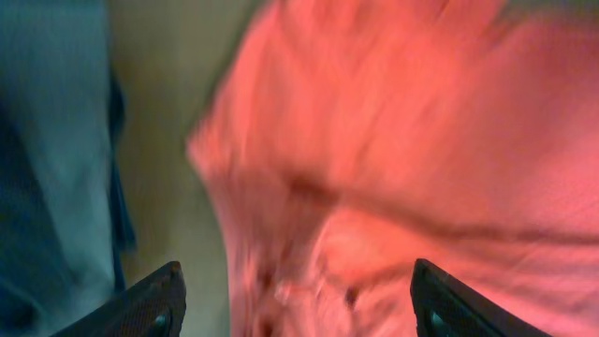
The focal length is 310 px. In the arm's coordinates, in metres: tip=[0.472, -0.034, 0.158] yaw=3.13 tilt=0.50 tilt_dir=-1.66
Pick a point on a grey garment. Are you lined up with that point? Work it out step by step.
Grey garment: at (54, 84)
Where the gripper would land: (290, 214)
Offset right in the picture ≈ -0.149 m
Offset up in the picture ≈ 0.087 m
Picture right, in the arm's axes = (cos(yaw), sin(yaw)) = (cos(3.13), sin(3.13)) = (-1.000, 0.012)
Picture up, in the arm's axes = (-sin(yaw), cos(yaw)) = (-0.012, -1.000)
Move = offset right × picture right + offset up × picture up = -0.149 × (-1.000, 0.012) + 0.087 × (-0.012, -1.000) = (0.148, -0.089) m
Goal = tip + move = (0.472, -0.034) + (0.148, -0.089) = (0.620, -0.123) m
Distance to move = √(0.148² + (-0.089)²) = 0.173 m
Lined up (within 0.02 m)? 0.173 ≥ 0.02, so no
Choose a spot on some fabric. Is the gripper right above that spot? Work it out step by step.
Fabric: at (394, 140)
Where the gripper would land: (290, 214)
Offset right in the picture ≈ 0.092 m
Offset up in the picture ≈ 0.067 m
Picture right, in the arm's axes = (cos(yaw), sin(yaw)) = (cos(3.13), sin(3.13)) = (-1.000, 0.012)
Picture up, in the arm's axes = (-sin(yaw), cos(yaw)) = (-0.012, -1.000)
Move = offset right × picture right + offset up × picture up = 0.092 × (-1.000, 0.012) + 0.067 × (-0.012, -1.000) = (-0.093, -0.066) m
Goal = tip + move = (0.472, -0.034) + (-0.093, -0.066) = (0.379, -0.100) m
Distance to move = √((-0.093)² + (-0.066)²) = 0.114 m
Lined up (within 0.02 m)? 0.114 ≥ 0.02, so no
